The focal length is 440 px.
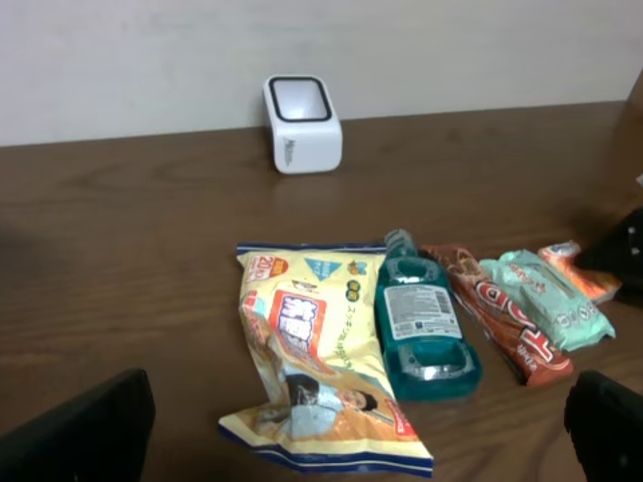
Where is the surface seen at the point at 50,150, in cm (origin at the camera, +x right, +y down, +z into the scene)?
(-33.6, -11.3, 56.7)

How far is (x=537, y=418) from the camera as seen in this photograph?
330 mm

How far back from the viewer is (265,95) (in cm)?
56.3

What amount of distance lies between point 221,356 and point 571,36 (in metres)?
0.817

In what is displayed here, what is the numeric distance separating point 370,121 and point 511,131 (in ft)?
0.818

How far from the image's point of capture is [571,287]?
0.407 m

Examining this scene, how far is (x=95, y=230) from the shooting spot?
458mm

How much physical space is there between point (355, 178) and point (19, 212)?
374 mm

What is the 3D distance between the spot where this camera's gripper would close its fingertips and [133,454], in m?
0.049

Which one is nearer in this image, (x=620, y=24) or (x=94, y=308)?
(x=94, y=308)

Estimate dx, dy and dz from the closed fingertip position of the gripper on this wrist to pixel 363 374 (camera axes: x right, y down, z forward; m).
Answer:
(0.024, 0.062, 0.216)

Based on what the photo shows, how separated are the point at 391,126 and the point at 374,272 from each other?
39.4 cm

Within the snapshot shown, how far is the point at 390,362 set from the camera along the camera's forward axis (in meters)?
0.333

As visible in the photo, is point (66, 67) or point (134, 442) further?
point (66, 67)

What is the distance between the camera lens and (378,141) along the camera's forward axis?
2.162ft

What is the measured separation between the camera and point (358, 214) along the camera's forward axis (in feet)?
1.686

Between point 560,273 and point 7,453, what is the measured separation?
45.6 centimetres

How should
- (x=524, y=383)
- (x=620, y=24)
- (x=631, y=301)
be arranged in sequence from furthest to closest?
(x=620, y=24) > (x=631, y=301) > (x=524, y=383)

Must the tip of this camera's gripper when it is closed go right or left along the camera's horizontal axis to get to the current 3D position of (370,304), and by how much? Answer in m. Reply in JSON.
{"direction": "right", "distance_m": 0.034}

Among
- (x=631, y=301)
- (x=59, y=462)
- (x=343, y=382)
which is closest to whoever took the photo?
(x=59, y=462)

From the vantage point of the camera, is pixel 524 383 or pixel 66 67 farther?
pixel 66 67

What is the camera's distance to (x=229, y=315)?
388 millimetres

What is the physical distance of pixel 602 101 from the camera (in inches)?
35.09

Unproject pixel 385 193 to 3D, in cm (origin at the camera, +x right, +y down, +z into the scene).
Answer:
(8.2, -6.1, 55.1)

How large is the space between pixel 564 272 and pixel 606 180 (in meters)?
0.307

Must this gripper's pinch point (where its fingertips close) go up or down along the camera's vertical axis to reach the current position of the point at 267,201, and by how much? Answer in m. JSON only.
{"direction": "up", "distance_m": 0.080}

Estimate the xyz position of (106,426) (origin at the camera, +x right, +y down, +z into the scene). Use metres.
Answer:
(-0.041, 0.036, 0.087)
